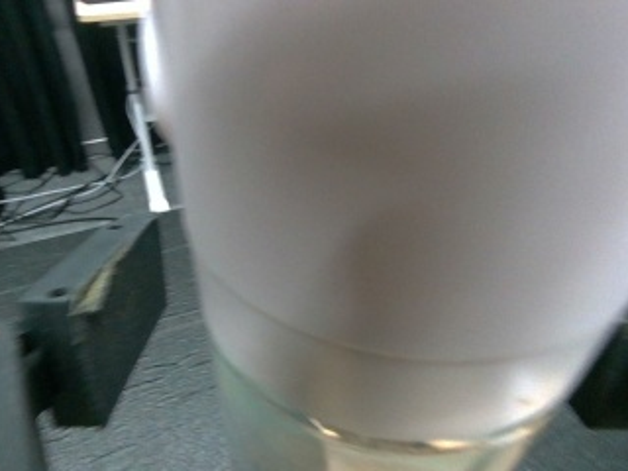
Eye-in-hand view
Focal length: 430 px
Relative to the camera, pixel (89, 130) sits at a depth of 1767 millimetres.
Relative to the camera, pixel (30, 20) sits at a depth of 1498 millimetres.
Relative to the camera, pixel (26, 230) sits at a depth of 1436 millimetres.
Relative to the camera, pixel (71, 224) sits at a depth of 1472 millimetres.
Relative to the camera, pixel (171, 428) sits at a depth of 281 millimetres.
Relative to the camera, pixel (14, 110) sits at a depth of 1606 millimetres.
